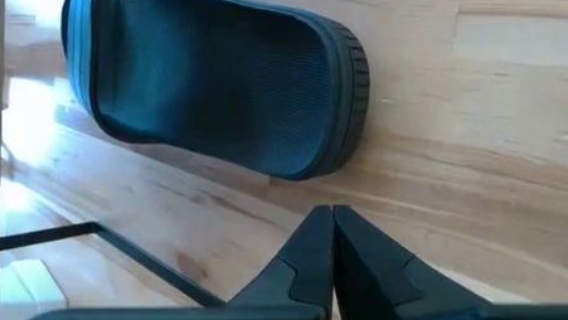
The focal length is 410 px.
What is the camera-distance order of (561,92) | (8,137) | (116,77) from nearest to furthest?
(561,92) < (116,77) < (8,137)

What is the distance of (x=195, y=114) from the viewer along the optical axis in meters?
0.231

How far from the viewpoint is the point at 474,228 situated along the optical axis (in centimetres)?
16.6

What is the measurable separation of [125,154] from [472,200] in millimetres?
259

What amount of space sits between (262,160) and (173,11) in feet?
0.369

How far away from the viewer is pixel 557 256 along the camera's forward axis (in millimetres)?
148

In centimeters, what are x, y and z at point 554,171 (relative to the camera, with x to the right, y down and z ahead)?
(10.0, 0.4, 14.7)

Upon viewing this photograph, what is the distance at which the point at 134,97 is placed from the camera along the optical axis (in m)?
0.265

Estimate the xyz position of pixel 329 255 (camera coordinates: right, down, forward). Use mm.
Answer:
(8, 18, 76)

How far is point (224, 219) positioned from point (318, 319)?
0.226 m

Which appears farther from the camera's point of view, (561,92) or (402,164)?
(402,164)

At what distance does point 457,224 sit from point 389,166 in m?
0.038

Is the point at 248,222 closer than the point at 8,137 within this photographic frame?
Yes

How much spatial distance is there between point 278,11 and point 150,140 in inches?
4.62

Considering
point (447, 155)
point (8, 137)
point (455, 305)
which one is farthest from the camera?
point (8, 137)

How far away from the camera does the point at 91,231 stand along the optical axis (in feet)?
1.176

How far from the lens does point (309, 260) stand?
0.073 metres

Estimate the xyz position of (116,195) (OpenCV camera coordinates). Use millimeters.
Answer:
(-136, 29, 336)

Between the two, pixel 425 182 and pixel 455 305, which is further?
pixel 425 182

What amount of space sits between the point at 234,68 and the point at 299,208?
81 millimetres

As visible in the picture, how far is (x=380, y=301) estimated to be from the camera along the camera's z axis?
63mm

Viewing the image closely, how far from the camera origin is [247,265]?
9.76 inches

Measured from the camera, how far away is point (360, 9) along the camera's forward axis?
191 mm
